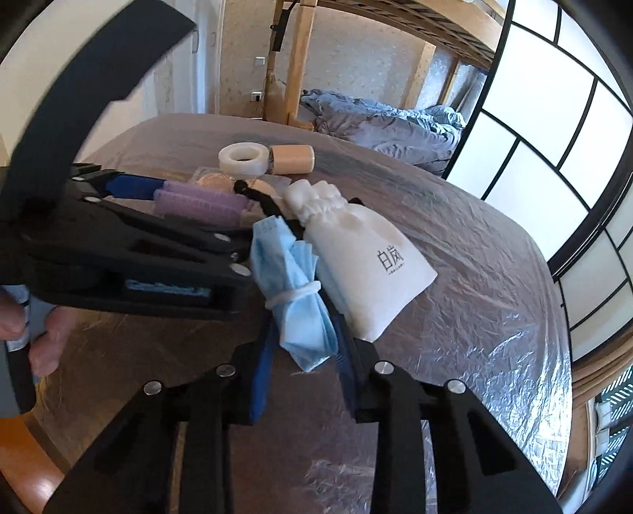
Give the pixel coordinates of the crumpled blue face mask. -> x=296, y=292
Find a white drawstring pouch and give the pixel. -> x=367, y=256
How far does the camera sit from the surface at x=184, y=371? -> ~0.110 m.
